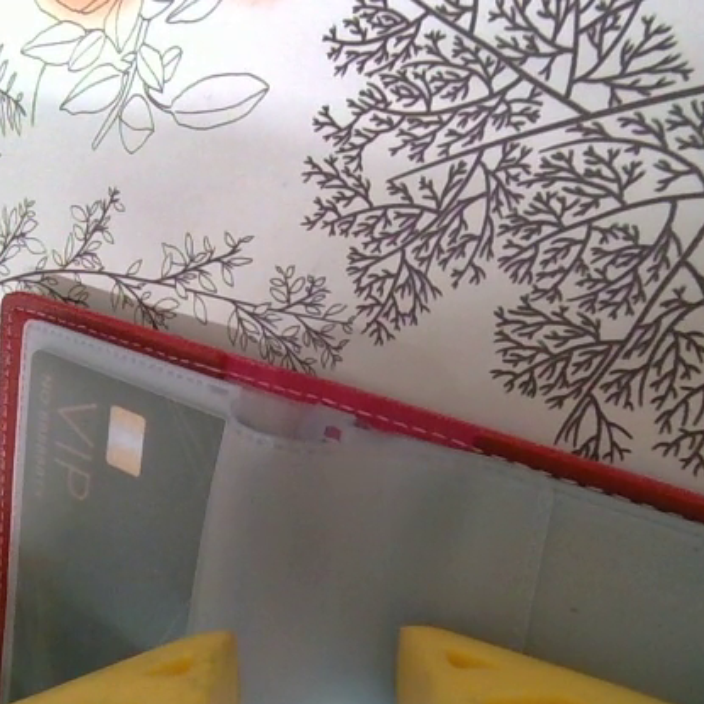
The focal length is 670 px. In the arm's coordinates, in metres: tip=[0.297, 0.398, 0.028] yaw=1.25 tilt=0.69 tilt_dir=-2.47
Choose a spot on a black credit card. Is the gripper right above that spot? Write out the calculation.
Black credit card: pixel (119, 457)
Where the gripper would land: (337, 645)
Gap right in the image ≈ -0.044 m
Gap up in the image ≈ 0.025 m
Image right, in the arm's axes = (cos(yaw), sin(yaw)) = (cos(1.25), sin(1.25)) = (0.315, 0.949)
Image up, in the arm's axes = (-sin(yaw), cos(yaw)) = (-0.949, 0.315)
Move = gap right × image right + gap up × image up = -0.044 × (0.315, 0.949) + 0.025 × (-0.949, 0.315) = (-0.038, -0.034) m
Target = tip + move = (0.297, 0.398) + (-0.038, -0.034) = (0.259, 0.364) m
Length of the move = √((-0.038)² + (-0.034)²) = 0.051 m
Lined up (within 0.02 m)? 0.051 ≥ 0.02, so no
